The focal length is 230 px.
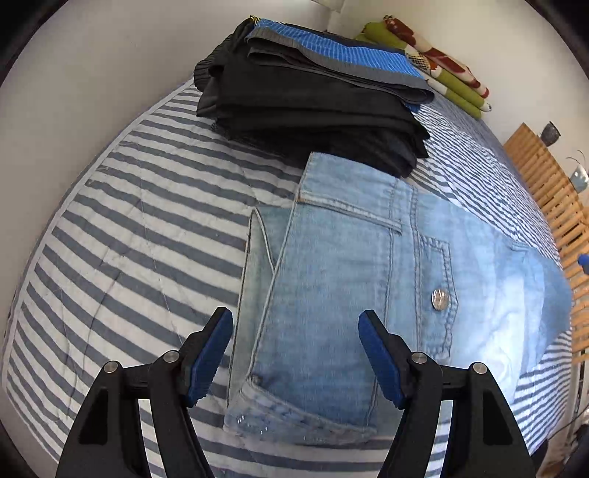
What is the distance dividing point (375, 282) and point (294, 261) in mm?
64

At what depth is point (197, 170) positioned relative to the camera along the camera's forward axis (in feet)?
0.693

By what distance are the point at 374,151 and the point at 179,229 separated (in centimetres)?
20.0

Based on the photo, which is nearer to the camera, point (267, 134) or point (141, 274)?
point (141, 274)

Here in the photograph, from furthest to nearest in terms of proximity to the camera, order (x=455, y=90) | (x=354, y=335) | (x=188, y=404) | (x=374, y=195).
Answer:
(x=455, y=90)
(x=374, y=195)
(x=354, y=335)
(x=188, y=404)

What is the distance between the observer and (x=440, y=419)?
0.130m

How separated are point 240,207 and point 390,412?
215 millimetres

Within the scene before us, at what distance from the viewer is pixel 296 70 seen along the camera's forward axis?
0.170 metres

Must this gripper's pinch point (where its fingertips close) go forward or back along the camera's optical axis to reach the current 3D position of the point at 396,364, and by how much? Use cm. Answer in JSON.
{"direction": "back", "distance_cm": 6.3}

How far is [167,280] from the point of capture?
0.514 feet

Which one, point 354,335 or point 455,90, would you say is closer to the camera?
point 354,335

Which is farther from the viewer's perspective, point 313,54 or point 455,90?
point 455,90

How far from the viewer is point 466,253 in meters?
0.209

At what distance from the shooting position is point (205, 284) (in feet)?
0.535

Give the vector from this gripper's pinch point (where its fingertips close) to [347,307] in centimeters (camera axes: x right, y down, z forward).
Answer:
(3.7, 0.6, 2.1)

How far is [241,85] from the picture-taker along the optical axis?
166 mm

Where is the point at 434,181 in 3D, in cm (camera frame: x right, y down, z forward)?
(22.4, -10.9, 30.3)

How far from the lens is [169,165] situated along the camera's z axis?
0.207 m

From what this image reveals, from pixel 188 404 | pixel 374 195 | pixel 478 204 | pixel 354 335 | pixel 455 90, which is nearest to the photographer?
pixel 188 404

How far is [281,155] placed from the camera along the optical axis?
24.1 cm

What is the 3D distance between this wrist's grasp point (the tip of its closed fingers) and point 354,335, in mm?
49

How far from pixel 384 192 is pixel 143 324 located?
0.241 metres

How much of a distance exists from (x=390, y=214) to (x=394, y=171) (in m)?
0.064

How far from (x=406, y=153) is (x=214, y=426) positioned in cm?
30.1

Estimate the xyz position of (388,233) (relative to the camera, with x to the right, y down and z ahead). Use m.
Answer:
(0.081, -0.014, 0.187)

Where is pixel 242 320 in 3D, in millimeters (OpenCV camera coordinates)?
(-37, 50, 153)

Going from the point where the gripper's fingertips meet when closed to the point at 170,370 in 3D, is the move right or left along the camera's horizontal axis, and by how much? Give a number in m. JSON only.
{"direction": "left", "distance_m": 0.042}
